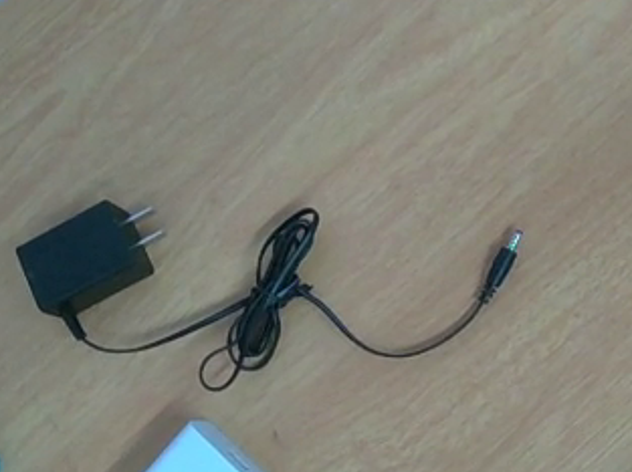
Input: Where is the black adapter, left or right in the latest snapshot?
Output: left
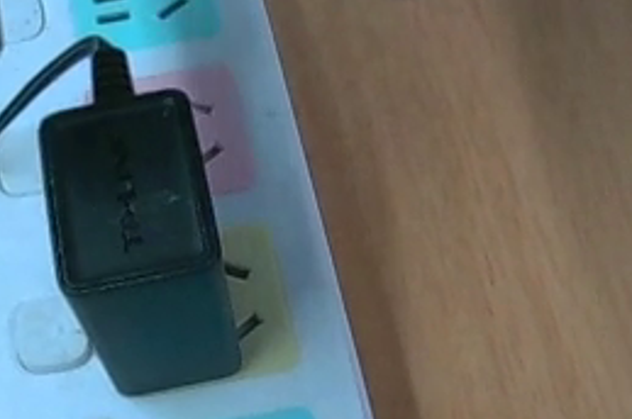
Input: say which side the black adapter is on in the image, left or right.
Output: left
